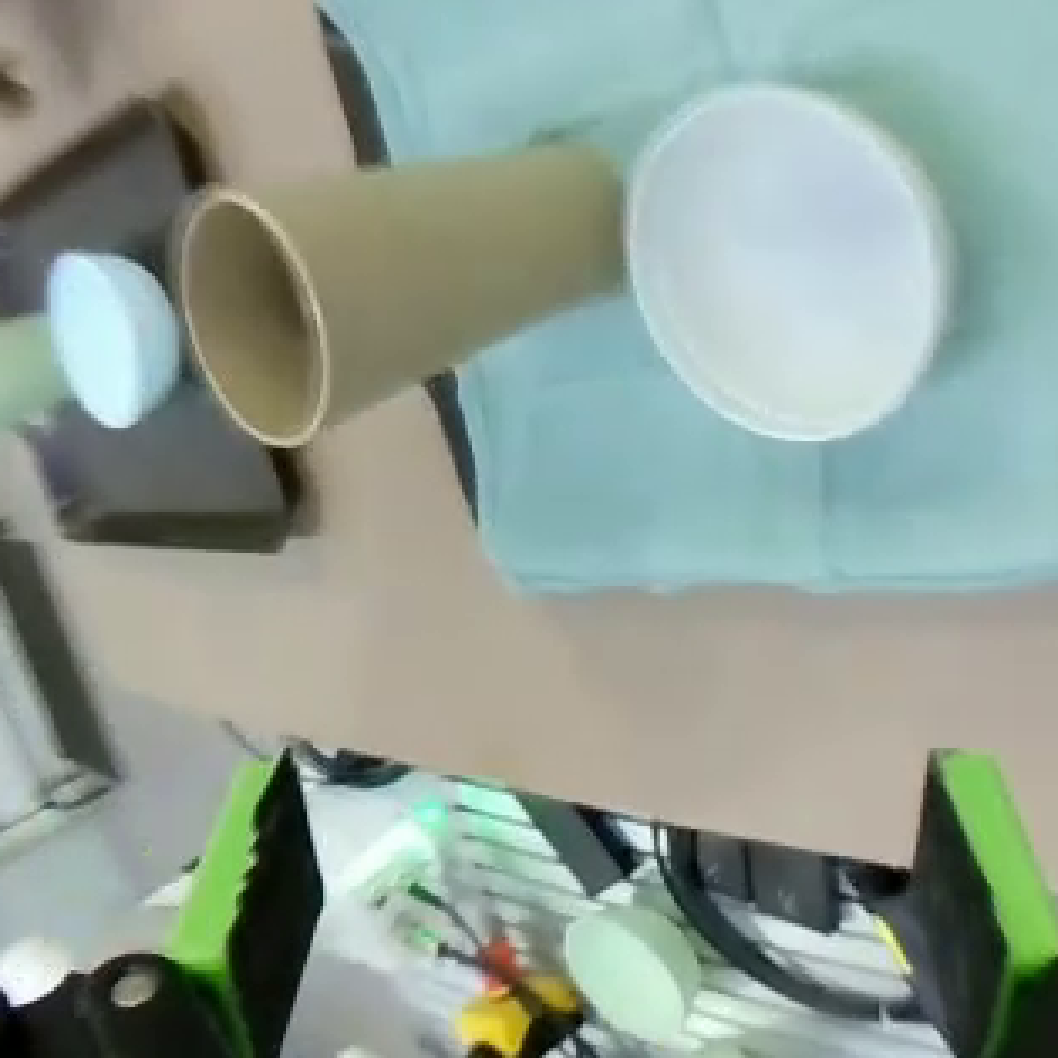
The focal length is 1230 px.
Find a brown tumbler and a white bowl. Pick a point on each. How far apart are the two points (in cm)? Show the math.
Brown tumbler: pixel (331, 291), depth ≈ 36.9 cm
White bowl: pixel (790, 237), depth ≈ 42.6 cm
Gap in the image plane ≈ 15.3 cm
Depth gap = 42.6 - 36.9 = 5.7 cm
Straight-line distance = √(gap in the image plane² + depth gap²) = √(15.3² + 5.7²) = 16.3 cm
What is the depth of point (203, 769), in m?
3.33
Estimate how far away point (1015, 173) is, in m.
0.36
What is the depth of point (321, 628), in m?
0.77
